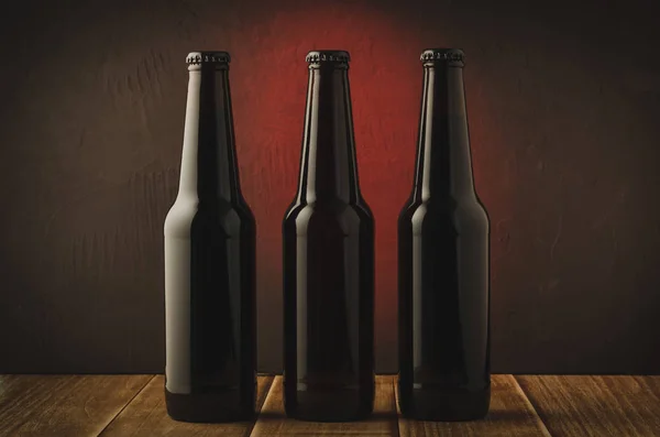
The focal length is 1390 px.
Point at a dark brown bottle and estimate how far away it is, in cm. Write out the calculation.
Pixel: (329, 262)
Edges: (329, 51), (329, 421)
Span in the image = 421 − 51 = 370 px
True span ≈ 24.2 cm
Depth = focal length × true span / span in the image = 1390 × 24.2 / 370 = 90.9 cm
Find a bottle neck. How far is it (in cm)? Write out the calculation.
Pixel: (328, 139)
Edges: (328, 65), (328, 198)
Span in the image = 198 − 65 = 133 px
True span ≈ 8.8 cm
Depth = focal length × true span / span in the image = 1390 × 8.8 / 133 = 92.0 cm
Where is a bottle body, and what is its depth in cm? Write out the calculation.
Pixel: (444, 265)
Edges: (441, 51), (444, 417)
Span in the image = √((444 − 441)² + (417 − 51)²) = 366 px
True span ≈ 23.9 cm
Depth = focal length × true span / span in the image = 1390 × 23.9 / 366 = 90.8 cm
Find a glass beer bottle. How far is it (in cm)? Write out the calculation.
Pixel: (210, 260)
Edges: (207, 52), (210, 418)
Span in the image = √((210 − 207)² + (418 − 52)²) = 366 px
True span ≈ 23.9 cm
Depth = focal length × true span / span in the image = 1390 × 23.9 / 366 = 90.8 cm
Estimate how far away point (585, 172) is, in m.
1.054
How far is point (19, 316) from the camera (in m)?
1.081
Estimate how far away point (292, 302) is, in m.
0.915
